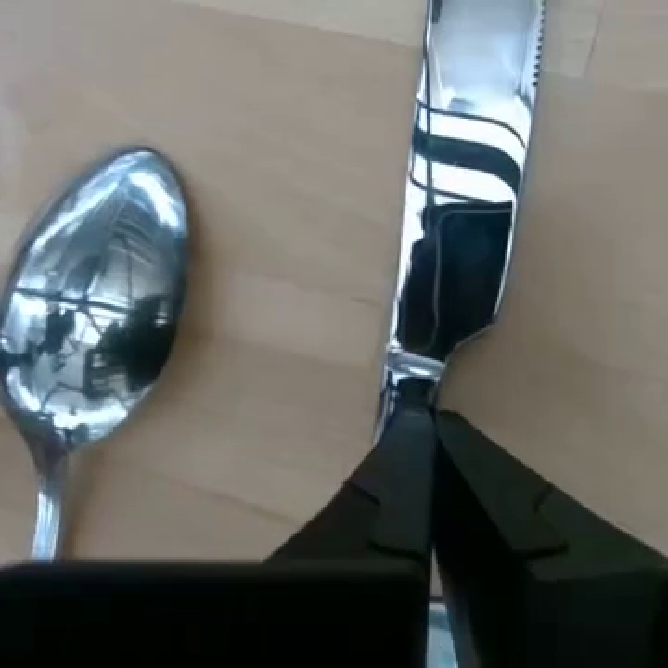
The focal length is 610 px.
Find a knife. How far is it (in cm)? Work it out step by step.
Pixel: (462, 205)
Endpoints: (403, 213), (513, 226)
Size in pixels = √((513 - 403)² + (226 - 213)²) = 111 px
Actual size ≈ 1.7 cm
Distance from the camera = focal length · actual size / size in pixels = 610 · 1.7 / 111 = 9.3 cm
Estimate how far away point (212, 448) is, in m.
0.109
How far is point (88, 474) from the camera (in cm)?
11.4
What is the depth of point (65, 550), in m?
0.117
